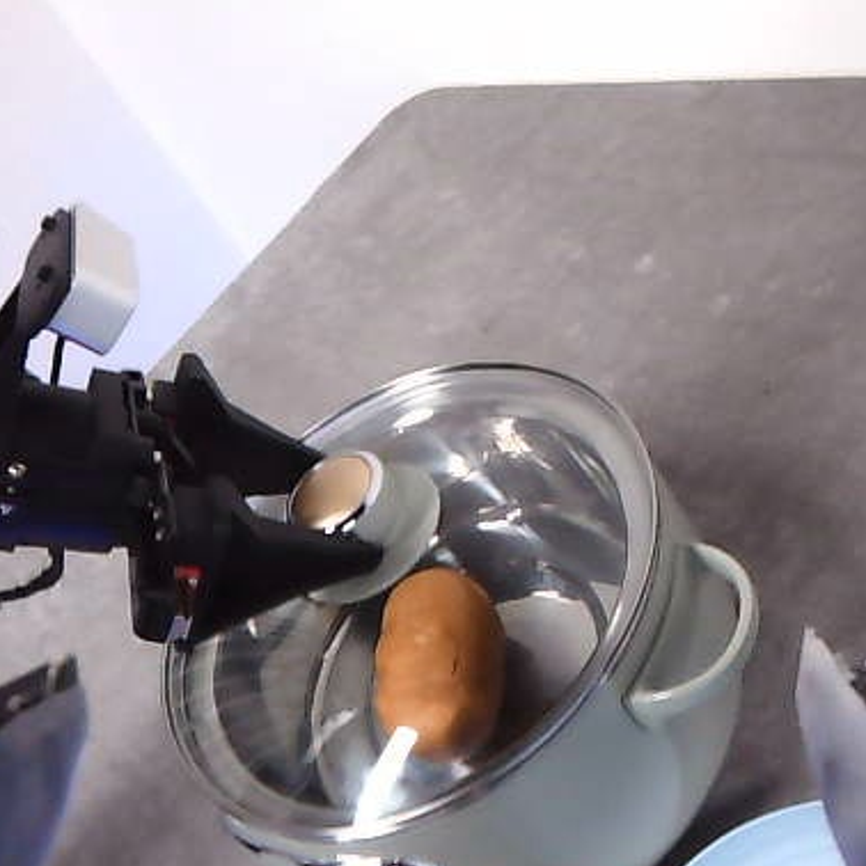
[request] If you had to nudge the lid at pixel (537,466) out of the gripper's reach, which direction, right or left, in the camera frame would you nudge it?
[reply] right
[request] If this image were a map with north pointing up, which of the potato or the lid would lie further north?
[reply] the lid
